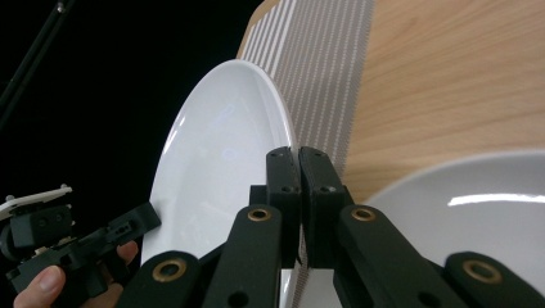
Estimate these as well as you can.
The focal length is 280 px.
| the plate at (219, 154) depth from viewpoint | 21.6 centimetres |
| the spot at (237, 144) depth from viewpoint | 19.9 centimetres |
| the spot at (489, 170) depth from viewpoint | 12.4 centimetres |
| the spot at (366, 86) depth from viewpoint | 22.8 centimetres |
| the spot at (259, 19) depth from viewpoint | 53.1 centimetres |
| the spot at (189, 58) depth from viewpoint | 100.1 centimetres |
